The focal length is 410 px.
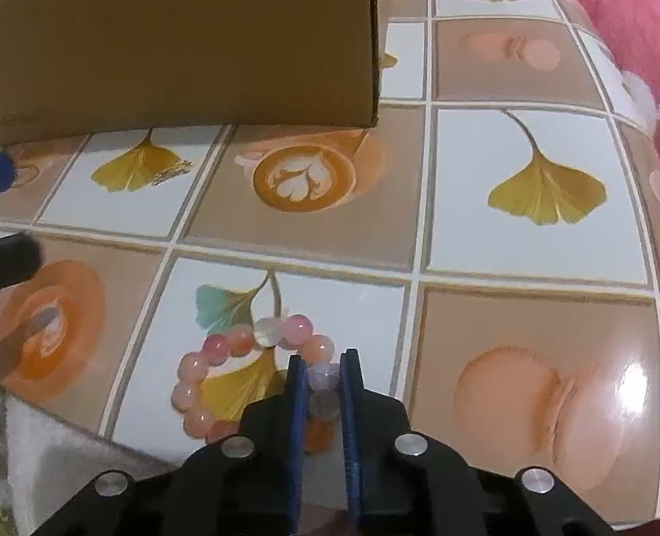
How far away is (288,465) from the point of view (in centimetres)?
7.6

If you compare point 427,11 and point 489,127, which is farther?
point 427,11

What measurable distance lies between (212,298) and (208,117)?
0.101 m

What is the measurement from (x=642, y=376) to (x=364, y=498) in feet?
0.355

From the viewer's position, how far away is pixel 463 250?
146mm

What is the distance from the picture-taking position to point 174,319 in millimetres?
144

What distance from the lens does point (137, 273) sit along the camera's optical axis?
15.6 cm

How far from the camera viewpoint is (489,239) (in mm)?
147

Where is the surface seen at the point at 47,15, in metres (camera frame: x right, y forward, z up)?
(-0.133, 0.134, 0.120)

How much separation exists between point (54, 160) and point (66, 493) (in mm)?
190

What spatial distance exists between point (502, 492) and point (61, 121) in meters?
0.276

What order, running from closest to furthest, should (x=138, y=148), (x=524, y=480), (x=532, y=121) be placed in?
(x=524, y=480) → (x=532, y=121) → (x=138, y=148)

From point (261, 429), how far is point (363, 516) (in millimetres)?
31

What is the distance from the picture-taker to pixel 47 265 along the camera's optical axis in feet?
0.536

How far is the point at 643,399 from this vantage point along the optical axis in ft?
0.343

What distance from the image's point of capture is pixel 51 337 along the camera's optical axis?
0.471ft

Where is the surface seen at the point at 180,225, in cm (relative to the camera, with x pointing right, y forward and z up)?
(-6.4, 16.8, 1.8)

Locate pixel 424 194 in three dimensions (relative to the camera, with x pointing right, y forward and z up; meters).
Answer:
(0.039, 0.163, 0.030)

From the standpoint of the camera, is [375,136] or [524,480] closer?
[524,480]

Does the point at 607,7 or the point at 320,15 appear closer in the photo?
the point at 320,15

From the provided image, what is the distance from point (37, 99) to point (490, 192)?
9.86 inches

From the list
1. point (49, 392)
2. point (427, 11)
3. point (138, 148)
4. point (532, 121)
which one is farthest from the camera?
point (427, 11)

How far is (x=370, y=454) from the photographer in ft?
0.259
